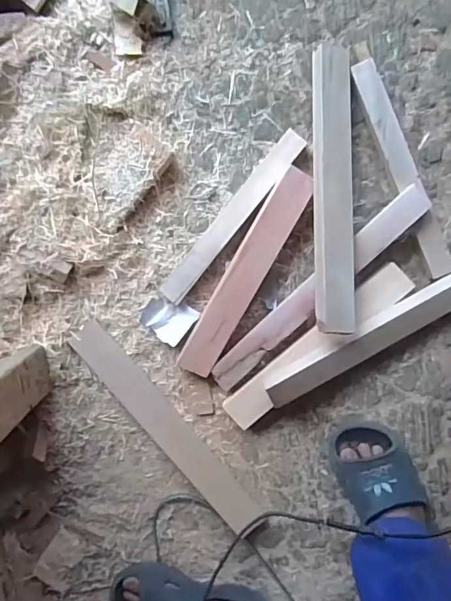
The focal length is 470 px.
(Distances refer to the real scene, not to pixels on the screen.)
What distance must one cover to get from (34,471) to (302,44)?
83.8cm

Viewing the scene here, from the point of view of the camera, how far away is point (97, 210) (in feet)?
2.497

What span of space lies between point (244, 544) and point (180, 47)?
85.5cm

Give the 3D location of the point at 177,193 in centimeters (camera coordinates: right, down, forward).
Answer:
(-8.1, -17.8, 77.9)

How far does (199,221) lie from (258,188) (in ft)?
0.373

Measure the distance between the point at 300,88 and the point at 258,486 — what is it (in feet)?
2.235

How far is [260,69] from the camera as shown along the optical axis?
2.494 feet

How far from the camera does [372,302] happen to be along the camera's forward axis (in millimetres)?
743

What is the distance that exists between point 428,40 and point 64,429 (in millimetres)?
871

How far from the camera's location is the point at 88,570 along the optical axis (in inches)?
32.11

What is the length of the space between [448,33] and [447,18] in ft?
0.075

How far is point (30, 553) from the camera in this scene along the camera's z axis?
823 mm

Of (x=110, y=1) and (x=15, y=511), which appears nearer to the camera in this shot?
(x=110, y=1)

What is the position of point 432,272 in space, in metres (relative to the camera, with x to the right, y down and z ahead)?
(0.334, -0.045, 0.752)

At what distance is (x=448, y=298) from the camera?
738 millimetres

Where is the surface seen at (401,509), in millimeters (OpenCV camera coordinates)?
(286, 339, 760)

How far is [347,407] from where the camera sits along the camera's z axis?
0.804 metres

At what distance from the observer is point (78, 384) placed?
2.614 ft

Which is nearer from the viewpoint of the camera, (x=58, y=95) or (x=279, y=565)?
(x=58, y=95)

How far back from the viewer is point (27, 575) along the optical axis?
2.613 ft
